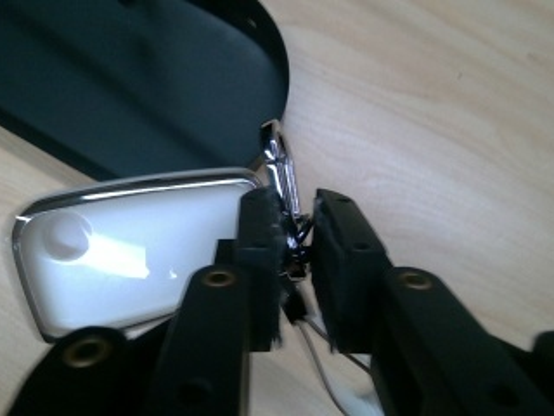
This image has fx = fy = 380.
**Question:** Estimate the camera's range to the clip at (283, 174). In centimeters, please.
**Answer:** roughly 10.1 cm

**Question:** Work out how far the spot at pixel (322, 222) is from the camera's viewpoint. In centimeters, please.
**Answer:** roughly 9.5 cm

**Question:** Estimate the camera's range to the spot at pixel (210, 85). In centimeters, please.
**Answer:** roughly 25.7 cm

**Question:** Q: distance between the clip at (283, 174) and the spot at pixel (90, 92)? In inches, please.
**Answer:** roughly 8.4 in

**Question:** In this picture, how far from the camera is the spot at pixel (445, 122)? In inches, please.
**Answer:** roughly 10.3 in

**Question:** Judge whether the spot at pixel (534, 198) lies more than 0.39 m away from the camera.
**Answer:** no

